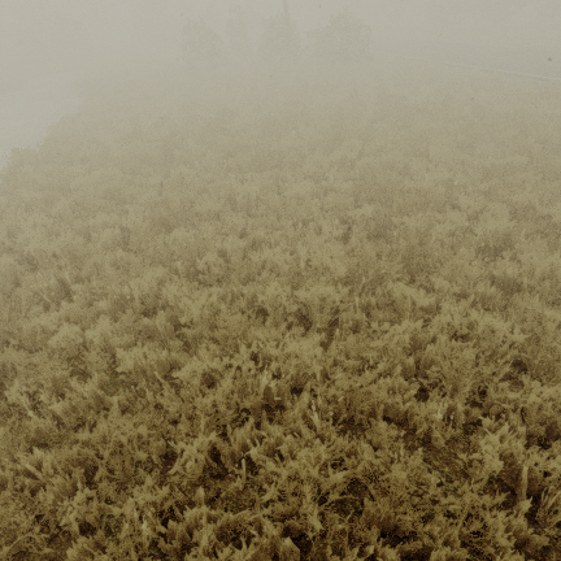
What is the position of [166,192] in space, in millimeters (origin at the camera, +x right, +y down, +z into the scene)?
(-2361, -1759, 8552)

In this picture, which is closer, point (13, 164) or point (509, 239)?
point (509, 239)

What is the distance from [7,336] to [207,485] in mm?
3572

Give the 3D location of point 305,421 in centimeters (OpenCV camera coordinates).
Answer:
(24, 142, 406)

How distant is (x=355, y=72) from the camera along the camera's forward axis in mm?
22059

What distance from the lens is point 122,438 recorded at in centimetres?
327

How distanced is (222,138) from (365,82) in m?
10.8

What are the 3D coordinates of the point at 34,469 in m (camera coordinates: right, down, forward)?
(-2.16, 1.66, 3.31)

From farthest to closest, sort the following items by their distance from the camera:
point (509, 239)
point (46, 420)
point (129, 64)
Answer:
1. point (129, 64)
2. point (509, 239)
3. point (46, 420)

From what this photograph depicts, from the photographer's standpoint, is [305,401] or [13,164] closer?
[305,401]

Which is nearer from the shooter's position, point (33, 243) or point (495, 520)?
point (495, 520)

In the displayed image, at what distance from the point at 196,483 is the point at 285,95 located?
17834mm

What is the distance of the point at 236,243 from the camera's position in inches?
268

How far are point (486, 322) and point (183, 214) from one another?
18.1 feet

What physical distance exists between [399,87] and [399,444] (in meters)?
17.0

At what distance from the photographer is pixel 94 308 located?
5407 millimetres

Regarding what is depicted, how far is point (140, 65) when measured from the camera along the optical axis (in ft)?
97.5

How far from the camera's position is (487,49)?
1103 inches

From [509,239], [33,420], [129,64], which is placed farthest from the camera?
[129,64]

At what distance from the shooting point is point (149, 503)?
3.18 m

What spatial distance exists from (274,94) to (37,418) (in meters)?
16.7

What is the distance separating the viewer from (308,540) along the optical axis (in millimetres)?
3181

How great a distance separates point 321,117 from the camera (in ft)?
47.2
